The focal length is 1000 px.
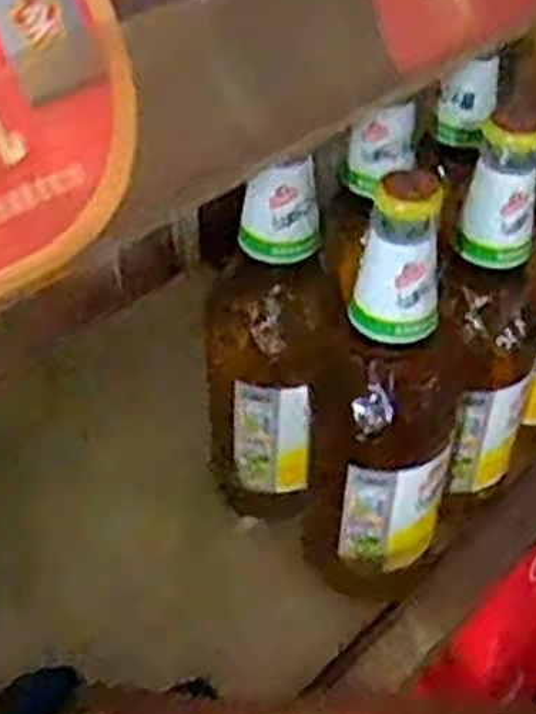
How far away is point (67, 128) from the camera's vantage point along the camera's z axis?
0.614 ft

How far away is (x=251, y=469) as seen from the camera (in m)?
0.542

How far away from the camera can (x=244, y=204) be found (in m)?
0.464

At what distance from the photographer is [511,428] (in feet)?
1.755

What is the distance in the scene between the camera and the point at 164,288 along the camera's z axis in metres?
0.574

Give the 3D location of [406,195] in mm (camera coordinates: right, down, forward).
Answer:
(56, -63, 396)

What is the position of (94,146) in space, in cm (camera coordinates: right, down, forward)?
(-3.1, -3.8, 19.0)

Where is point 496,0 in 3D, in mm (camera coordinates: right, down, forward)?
(60, -92, 262)

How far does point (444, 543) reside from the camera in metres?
0.570

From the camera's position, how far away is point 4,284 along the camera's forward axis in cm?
18.1

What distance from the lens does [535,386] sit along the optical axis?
0.568 meters

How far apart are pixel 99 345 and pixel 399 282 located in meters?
0.232

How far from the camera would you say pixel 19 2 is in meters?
0.181

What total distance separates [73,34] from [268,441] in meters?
0.350
